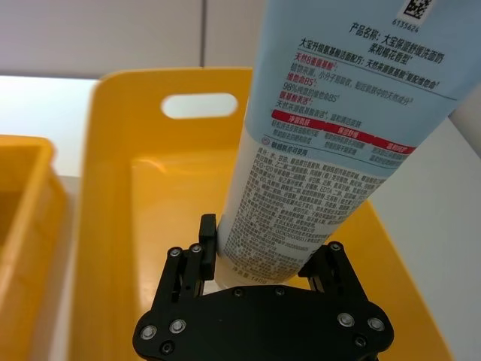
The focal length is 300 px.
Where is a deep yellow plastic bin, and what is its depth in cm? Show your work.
Pixel: (32, 195)
Opposite edges: (33, 138), (33, 335)
Apparent size = 335 - 138 = 197 px
Physical size: about 17.1 cm
Depth = focal length * physical size / apparent size = 300 * 17.1 / 197 = 26.0 cm
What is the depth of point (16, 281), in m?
0.214
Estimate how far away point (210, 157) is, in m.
0.388
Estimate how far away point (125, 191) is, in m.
0.330
